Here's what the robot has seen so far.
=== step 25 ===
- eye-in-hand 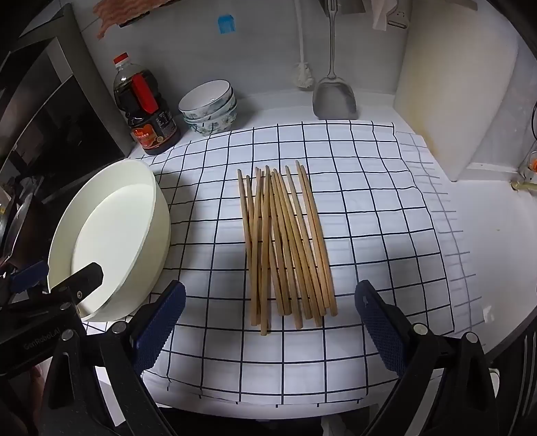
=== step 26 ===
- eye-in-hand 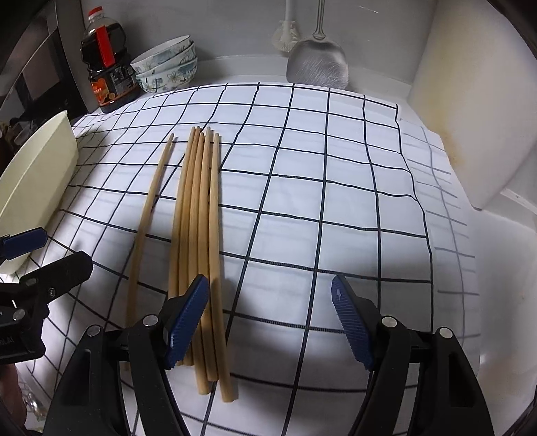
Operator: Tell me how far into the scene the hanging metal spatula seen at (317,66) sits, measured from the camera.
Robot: The hanging metal spatula seen at (317,66) sits about 24 centimetres away.
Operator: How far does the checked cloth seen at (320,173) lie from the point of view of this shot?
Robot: Somewhere near 18 centimetres.
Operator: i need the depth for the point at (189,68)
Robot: I'd say 27 centimetres.
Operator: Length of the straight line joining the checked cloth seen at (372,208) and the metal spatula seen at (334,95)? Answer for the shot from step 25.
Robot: About 24 centimetres.
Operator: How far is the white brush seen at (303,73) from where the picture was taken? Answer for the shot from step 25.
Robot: Somewhere near 39 centimetres.
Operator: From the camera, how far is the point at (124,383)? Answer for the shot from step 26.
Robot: Roughly 9 centimetres.
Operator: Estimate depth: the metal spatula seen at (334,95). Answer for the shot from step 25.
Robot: The metal spatula seen at (334,95) sits about 36 centimetres away.
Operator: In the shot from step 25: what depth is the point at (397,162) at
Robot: It's about 33 centimetres away.
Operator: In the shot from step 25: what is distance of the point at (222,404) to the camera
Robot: Approximately 17 centimetres.
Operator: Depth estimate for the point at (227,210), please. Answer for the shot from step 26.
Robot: 16 centimetres.
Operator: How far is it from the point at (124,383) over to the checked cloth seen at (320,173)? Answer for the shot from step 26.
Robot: Best guess: 23 centimetres.
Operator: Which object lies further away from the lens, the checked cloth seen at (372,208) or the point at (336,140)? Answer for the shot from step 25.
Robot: It's the point at (336,140).
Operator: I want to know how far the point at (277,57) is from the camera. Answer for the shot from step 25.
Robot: I'd say 37 centimetres.
